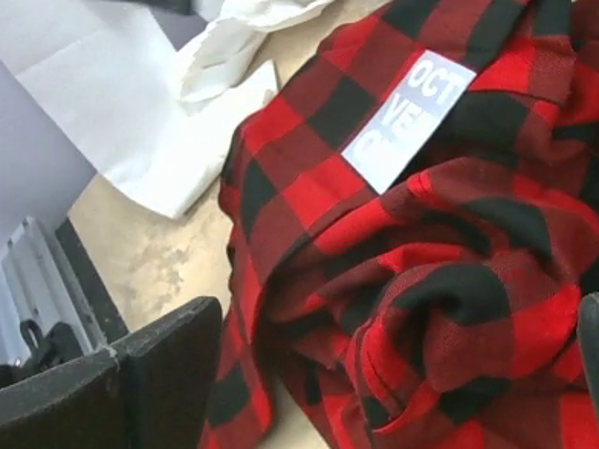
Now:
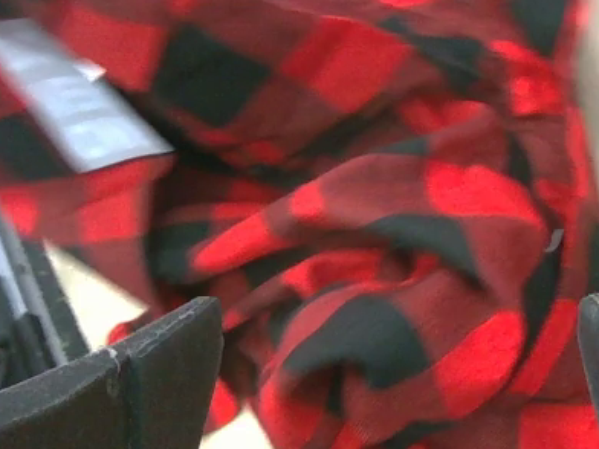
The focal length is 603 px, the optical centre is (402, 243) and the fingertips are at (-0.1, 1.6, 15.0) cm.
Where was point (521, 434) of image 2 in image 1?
[561, 414]
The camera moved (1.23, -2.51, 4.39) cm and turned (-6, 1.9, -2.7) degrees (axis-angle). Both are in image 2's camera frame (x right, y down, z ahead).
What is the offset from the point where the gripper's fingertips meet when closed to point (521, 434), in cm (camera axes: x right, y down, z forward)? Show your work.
In image 1: (561, 414)
Lens distortion: small
With the camera's turn undone = (561, 414) rotated by (6, -1.9, 2.7) degrees = (530, 353)
Parallax in y = 353 − 434 = -81 px
Pixels from centre = 353 − 243 = 110 px
Depth = (focal length × move down − pixels from centre × move ahead) ÷ parallax = (603 × (-2.51) − 110 × 4.39) ÷ (-81) = (-1513.53 − 482.9) ÷ (-81) = -1996.43 ÷ (-81) = 24.6 cm
Right of the camera = (x − centre x) × depth ÷ focal length = (521 − 402) × 24.6 ÷ 603 = 4.9 cm
Down from the camera = (y − centre y) × depth ÷ focal length = (434 − 243) × 24.6 ÷ 603 = 7.8 cm
From the fingertips = (right, down, depth) − fingertips = (4.9, 7.8, 24.6) − (-0.1, 1.6, 15.0) = (5.0, 6.2, 9.6) cm
If I closed now, would that point be between the fingertips? no
